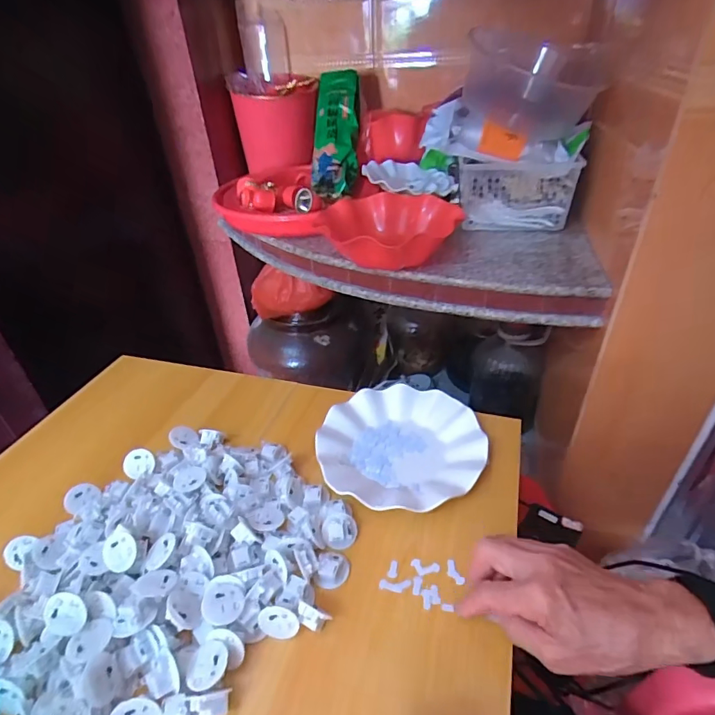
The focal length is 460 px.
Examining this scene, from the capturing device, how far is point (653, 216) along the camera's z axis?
0.54m

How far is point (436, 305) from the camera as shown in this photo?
28.68 inches

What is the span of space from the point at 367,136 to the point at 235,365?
0.71 meters

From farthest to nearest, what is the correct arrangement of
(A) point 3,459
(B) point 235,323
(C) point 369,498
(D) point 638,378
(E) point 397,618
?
(B) point 235,323, (D) point 638,378, (A) point 3,459, (C) point 369,498, (E) point 397,618

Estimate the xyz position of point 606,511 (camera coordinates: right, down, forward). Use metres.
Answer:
(0.457, 0.282, 0.836)

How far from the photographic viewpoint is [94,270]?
4.627 feet

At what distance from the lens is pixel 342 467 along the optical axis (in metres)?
0.49

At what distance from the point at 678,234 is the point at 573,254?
189 mm

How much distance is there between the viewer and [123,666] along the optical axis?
1.100 ft

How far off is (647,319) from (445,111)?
0.52 metres

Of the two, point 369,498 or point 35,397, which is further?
point 35,397

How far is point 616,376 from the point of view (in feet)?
2.30

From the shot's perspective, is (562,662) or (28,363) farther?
(28,363)

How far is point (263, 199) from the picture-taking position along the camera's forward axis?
87.6 cm

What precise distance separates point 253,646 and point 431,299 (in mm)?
531

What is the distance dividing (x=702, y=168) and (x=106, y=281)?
1.48 meters

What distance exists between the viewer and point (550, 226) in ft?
2.66

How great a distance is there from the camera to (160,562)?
0.39 m

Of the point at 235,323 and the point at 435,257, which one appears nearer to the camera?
the point at 435,257

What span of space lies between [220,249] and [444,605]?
1039 mm

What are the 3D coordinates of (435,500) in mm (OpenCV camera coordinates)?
(76, 141, 450)

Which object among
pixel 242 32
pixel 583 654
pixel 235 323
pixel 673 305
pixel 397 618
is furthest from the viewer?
pixel 235 323

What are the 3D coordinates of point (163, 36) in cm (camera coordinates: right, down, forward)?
(-37.3, -61.7, 91.3)
